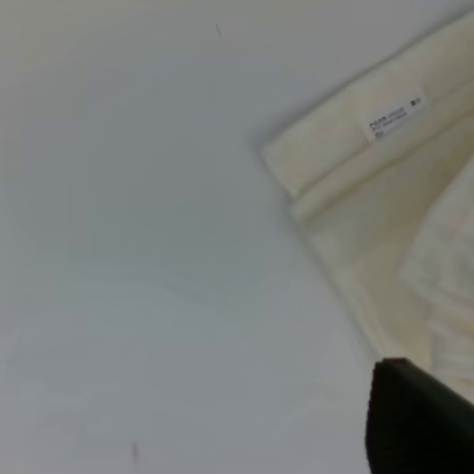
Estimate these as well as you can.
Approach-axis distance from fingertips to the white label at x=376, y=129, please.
Approx. 153 mm.
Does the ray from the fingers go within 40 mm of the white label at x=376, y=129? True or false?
false
